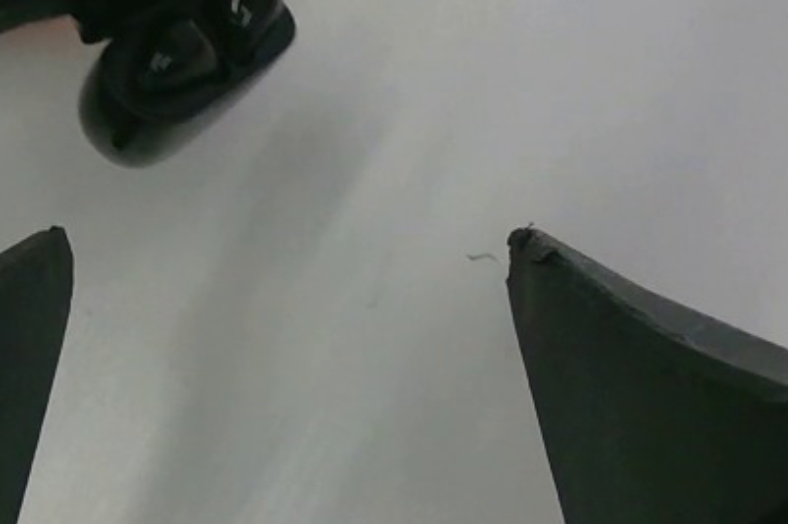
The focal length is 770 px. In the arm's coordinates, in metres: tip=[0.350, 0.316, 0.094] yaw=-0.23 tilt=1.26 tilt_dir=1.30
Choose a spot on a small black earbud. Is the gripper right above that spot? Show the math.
Small black earbud: pixel (183, 61)
Spot straight below the gripper: (259, 314)
Error right in the image ≈ -0.020 m
Error up in the image ≈ 0.026 m
Image right, in the arm's axes = (cos(yaw), sin(yaw)) = (cos(-0.23), sin(-0.23)) = (0.974, -0.228)
Image up, in the arm's axes = (-sin(yaw), cos(yaw)) = (0.228, 0.974)
Move = error right × image right + error up × image up = -0.020 × (0.974, -0.228) + 0.026 × (0.228, 0.974) = (-0.014, 0.030) m
New position = tip + move = (0.350, 0.316) + (-0.014, 0.030) = (0.336, 0.346) m
Distance to move = √((-0.014)² + 0.030²) = 0.033 m
Lined up (within 0.02 m)? 0.033 ≥ 0.02, so no
